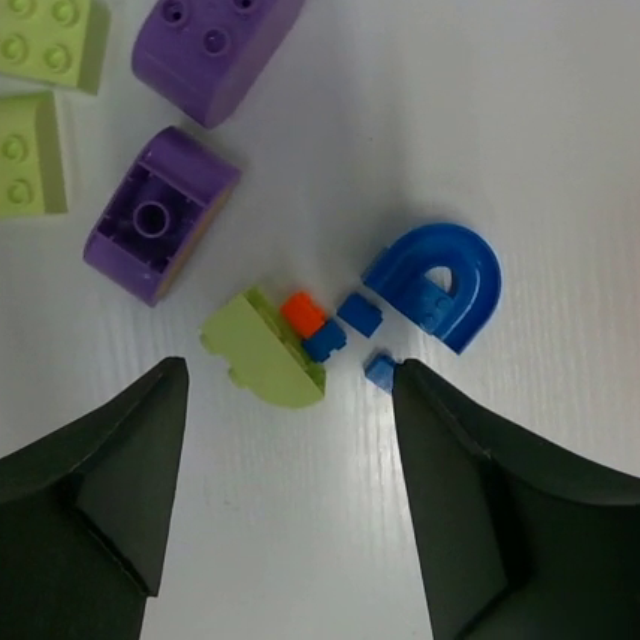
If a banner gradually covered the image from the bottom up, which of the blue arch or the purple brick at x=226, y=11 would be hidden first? the blue arch
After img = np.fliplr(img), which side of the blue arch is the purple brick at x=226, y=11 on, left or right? right
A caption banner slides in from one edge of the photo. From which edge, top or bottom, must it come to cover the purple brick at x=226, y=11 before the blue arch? top
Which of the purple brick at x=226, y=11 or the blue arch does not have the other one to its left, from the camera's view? the purple brick
